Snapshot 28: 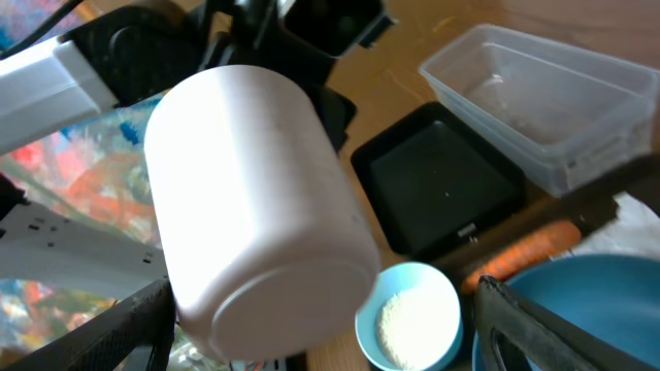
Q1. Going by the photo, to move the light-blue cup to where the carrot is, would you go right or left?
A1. right

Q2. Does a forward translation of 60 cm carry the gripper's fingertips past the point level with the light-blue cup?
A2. yes

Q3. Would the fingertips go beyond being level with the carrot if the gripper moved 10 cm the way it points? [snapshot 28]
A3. no

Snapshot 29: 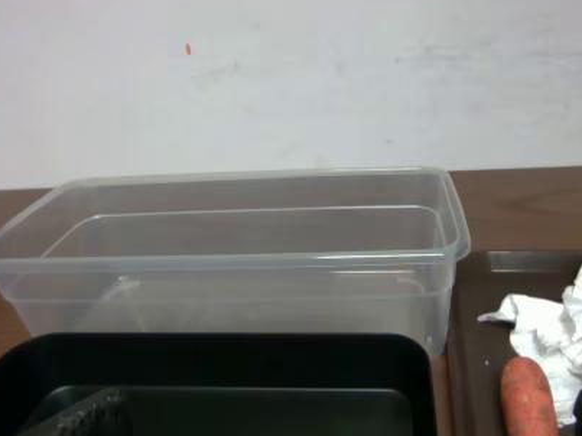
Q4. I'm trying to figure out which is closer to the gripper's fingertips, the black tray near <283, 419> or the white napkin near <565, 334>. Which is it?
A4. the black tray

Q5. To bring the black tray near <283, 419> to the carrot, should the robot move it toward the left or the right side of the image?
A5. right

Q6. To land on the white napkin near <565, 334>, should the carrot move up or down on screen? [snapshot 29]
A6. up

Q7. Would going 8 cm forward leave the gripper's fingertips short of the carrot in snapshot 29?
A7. yes

